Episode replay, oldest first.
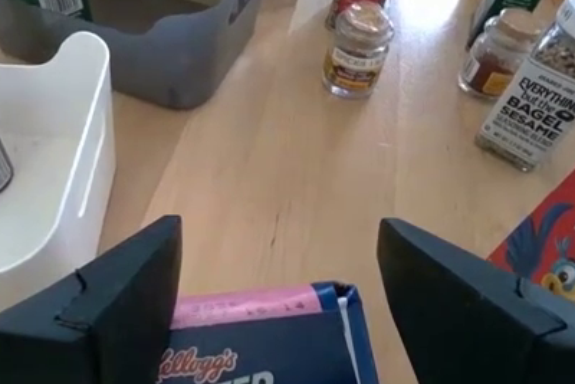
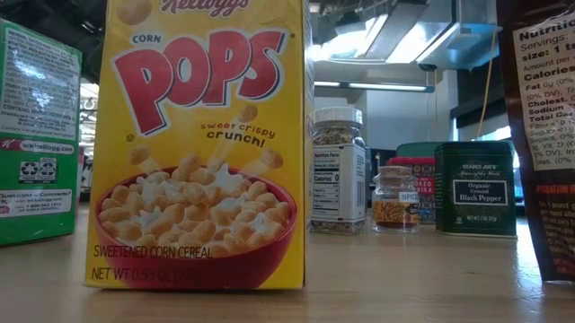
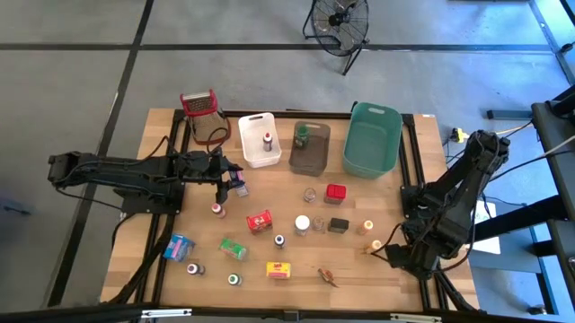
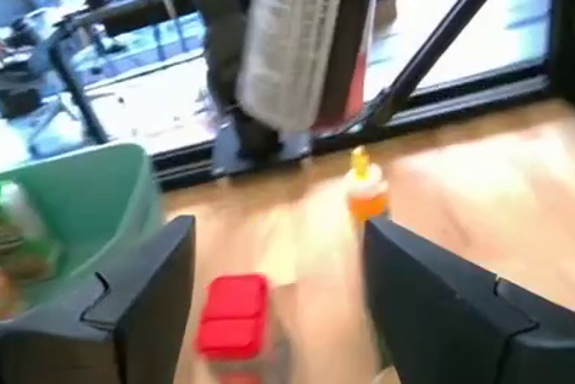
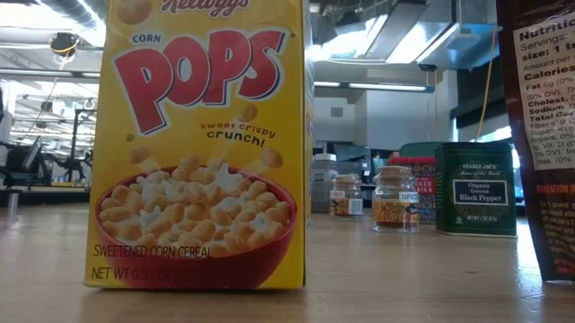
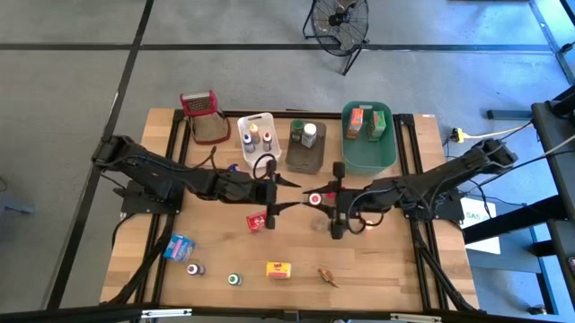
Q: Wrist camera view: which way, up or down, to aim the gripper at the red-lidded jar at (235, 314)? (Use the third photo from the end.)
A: down
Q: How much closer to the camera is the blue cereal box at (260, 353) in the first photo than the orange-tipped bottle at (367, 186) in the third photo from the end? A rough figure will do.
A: 0.27 m
